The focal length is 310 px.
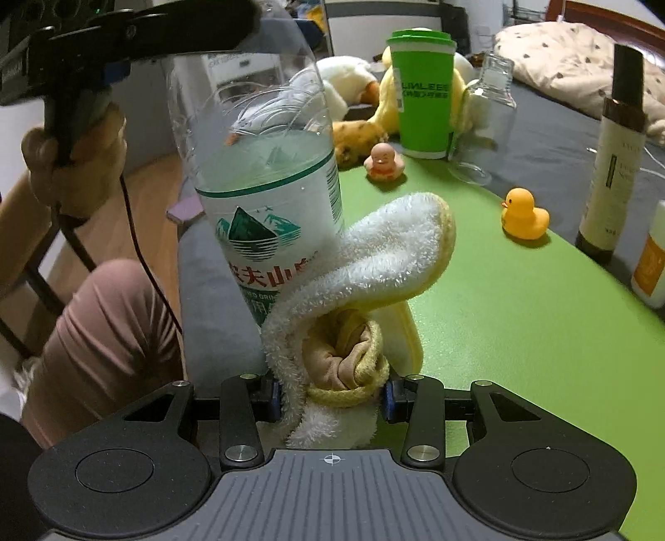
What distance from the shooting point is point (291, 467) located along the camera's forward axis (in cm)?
5.4

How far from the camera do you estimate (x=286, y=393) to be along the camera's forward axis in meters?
0.102

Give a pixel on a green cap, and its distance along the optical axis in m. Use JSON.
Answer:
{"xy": [424, 97], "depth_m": 0.317}

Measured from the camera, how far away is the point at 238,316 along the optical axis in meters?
0.231

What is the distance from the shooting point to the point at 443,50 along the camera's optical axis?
272 mm

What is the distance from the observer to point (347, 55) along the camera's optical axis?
6.130ft

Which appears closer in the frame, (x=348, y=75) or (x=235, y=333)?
(x=235, y=333)

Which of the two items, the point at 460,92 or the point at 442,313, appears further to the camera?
the point at 460,92

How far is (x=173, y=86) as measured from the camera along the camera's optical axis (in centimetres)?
8.1

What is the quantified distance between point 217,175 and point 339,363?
79 millimetres

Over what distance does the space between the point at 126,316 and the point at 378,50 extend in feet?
8.298

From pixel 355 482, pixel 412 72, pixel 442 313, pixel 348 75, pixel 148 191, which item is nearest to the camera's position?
pixel 355 482

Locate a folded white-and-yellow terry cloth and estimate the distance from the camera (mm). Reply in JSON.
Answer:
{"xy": [374, 258], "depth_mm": 97}

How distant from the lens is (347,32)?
1735 mm

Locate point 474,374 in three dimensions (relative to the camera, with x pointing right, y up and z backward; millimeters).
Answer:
(87, -53, -171)

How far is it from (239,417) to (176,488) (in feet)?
0.099

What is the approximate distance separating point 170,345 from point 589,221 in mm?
500

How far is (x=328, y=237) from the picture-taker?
126 millimetres

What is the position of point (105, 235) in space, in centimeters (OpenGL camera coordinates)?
(-141.5, 32.5, -154.7)
